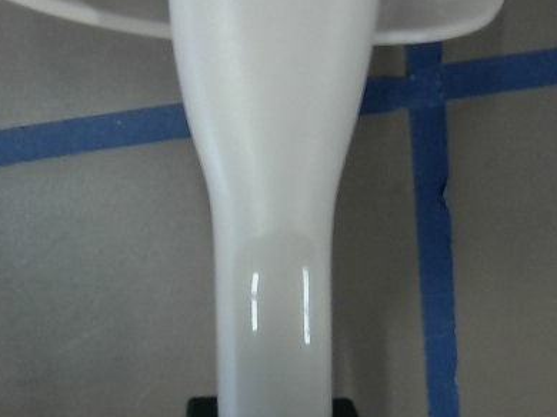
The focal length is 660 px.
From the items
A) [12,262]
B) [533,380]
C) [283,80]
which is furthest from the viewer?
[533,380]

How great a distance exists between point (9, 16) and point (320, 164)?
10.4cm

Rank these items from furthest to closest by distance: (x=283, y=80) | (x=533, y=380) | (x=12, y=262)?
(x=533, y=380)
(x=12, y=262)
(x=283, y=80)

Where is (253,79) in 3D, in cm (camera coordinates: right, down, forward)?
(-0.4, -2.3, 11.5)

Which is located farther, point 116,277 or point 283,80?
point 116,277

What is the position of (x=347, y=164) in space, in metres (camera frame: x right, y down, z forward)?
(0.020, -0.012, 0.190)

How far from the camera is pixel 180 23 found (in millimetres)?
118

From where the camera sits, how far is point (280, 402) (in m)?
0.13

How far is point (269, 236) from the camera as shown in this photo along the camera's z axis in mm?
122

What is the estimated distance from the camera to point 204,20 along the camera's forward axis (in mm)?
115

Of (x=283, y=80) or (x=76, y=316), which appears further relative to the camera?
(x=76, y=316)

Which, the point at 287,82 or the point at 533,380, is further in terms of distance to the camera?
the point at 533,380

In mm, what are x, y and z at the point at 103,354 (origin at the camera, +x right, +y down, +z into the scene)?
(-54, 45, 201)

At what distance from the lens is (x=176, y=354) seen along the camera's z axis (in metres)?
0.20

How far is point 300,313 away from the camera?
0.412 feet

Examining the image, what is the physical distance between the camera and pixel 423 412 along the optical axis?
213 mm

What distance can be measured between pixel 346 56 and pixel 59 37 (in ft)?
0.30

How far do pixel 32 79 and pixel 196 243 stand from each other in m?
0.07

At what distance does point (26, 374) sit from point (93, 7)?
11.6 centimetres

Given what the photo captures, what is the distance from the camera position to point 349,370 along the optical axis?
0.21 meters

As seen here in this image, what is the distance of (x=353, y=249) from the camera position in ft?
0.65

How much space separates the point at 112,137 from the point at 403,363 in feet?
0.37
